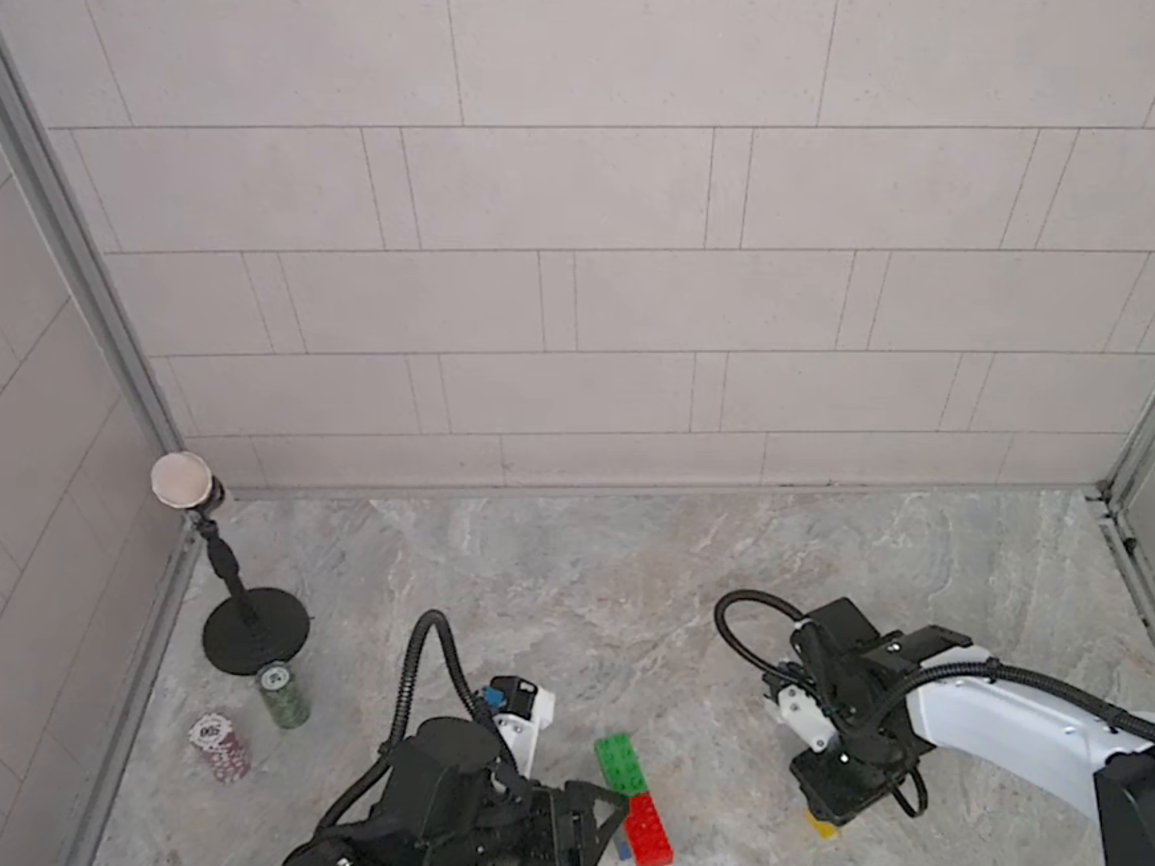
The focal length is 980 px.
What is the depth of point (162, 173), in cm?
93.7
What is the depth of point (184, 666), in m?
1.040
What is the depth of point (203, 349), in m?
1.083
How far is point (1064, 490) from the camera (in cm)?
121.5
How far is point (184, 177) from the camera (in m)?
0.936
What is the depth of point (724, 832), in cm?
92.6
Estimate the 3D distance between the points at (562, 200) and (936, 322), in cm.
43.0
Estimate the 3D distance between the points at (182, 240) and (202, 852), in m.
0.603
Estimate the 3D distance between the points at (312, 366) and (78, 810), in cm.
52.4
